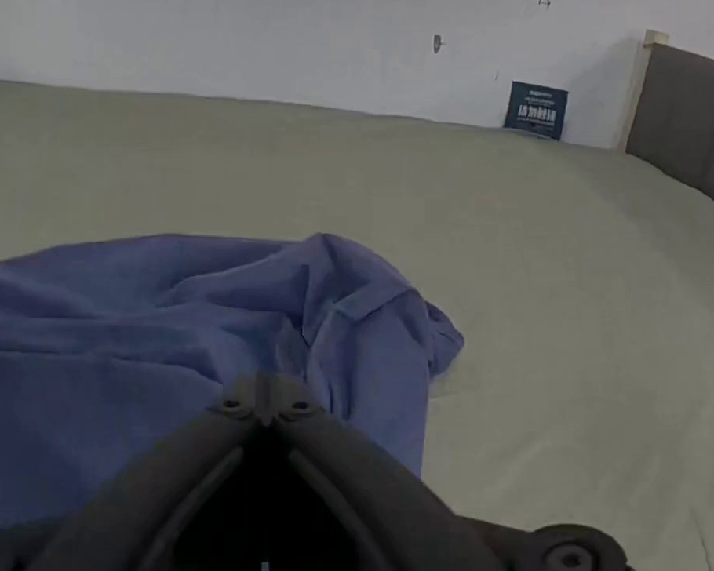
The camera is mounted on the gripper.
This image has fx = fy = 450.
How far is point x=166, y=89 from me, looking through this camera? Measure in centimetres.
94.8
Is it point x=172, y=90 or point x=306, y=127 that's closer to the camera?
point x=306, y=127
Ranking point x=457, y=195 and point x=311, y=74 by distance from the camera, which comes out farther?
point x=311, y=74
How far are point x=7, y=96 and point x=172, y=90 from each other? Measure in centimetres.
42.0
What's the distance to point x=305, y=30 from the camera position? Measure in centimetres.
90.4
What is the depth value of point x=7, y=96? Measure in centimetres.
74.6
